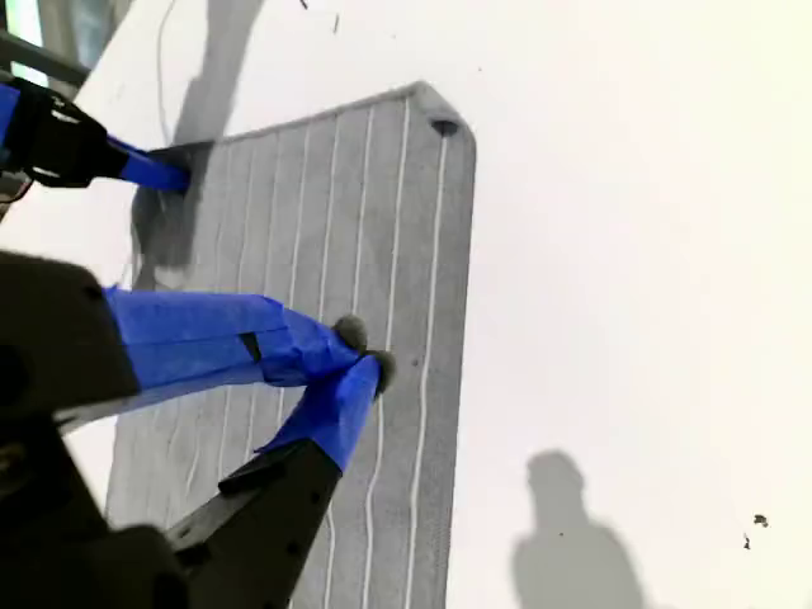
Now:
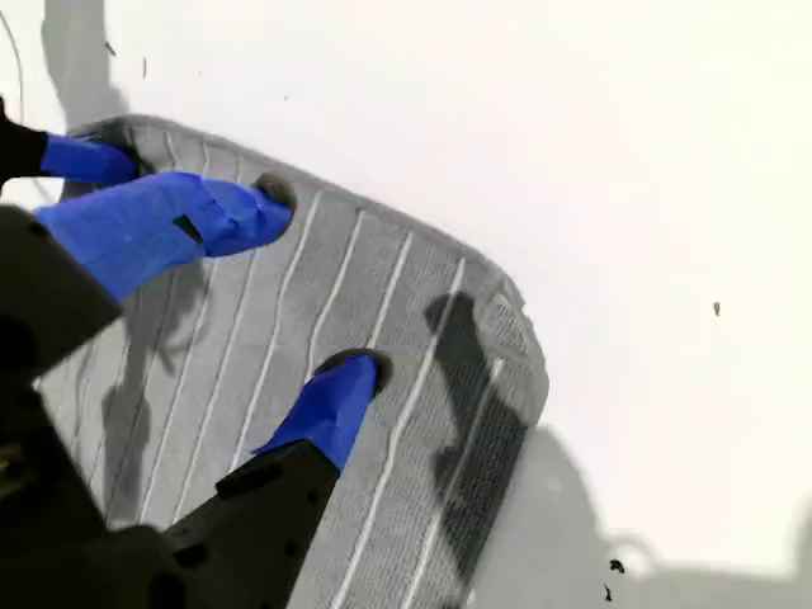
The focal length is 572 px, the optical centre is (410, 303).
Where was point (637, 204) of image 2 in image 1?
out of view
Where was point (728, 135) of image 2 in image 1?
out of view
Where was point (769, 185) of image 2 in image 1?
out of view
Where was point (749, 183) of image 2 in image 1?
out of view
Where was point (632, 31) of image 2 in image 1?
out of view
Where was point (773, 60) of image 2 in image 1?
out of view
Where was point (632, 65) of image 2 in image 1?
out of view
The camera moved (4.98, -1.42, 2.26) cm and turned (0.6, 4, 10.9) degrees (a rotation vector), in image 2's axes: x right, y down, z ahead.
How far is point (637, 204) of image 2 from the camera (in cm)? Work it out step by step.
Same point in image 1: out of view, so can't triangulate
Depth ≈ 15.6 cm
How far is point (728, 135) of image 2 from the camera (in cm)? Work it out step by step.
Same point in image 1: out of view, so can't triangulate
Depth ≈ 14.2 cm
